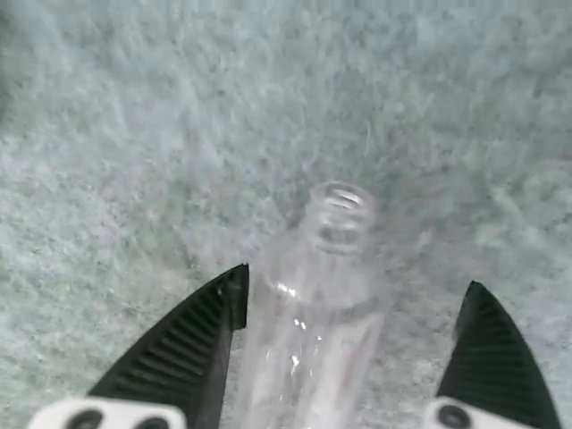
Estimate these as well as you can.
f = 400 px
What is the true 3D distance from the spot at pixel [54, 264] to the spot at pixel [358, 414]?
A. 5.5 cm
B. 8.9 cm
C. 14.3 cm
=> C. 14.3 cm
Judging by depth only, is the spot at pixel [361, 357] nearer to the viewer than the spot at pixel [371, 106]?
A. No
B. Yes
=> A. No
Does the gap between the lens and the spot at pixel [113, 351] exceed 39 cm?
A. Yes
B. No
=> B. No
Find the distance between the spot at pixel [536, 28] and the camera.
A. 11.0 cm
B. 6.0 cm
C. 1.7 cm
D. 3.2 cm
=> A. 11.0 cm
